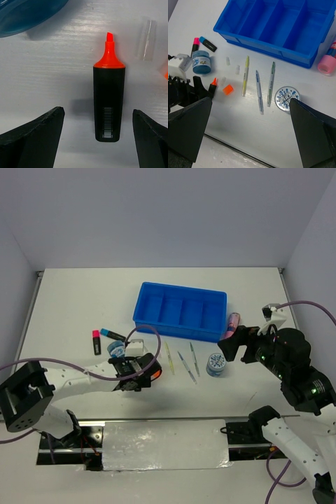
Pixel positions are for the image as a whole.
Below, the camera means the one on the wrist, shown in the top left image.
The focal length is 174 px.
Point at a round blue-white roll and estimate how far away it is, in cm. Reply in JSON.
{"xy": [23, 5], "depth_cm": 10.2}
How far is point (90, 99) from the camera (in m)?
0.167
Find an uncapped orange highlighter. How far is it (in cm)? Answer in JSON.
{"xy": [109, 96], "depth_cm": 15.0}
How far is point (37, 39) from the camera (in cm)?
15.3
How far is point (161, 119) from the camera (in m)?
0.171
